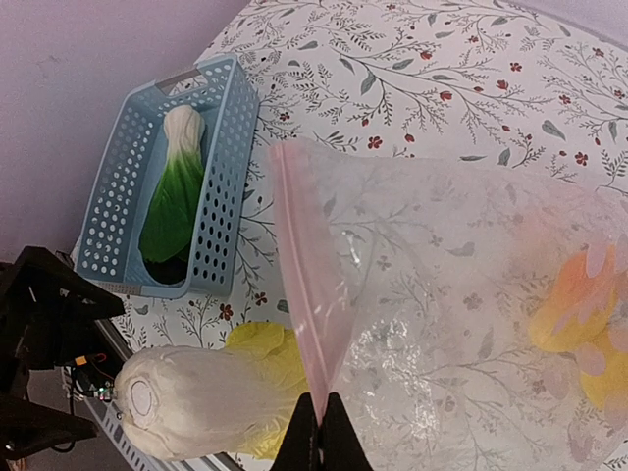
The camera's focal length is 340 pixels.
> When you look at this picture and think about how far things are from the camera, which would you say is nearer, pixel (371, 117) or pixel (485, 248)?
pixel (485, 248)
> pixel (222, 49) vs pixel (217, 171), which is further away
It's pixel (222, 49).
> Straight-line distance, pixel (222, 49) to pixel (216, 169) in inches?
roughly 12.8 inches
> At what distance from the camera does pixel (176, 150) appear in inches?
The depth is 15.0 inches.
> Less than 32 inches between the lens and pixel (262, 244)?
yes
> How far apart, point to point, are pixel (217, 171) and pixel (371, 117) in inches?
approx 7.3 inches
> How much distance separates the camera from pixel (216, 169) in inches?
About 13.0 inches from the camera.
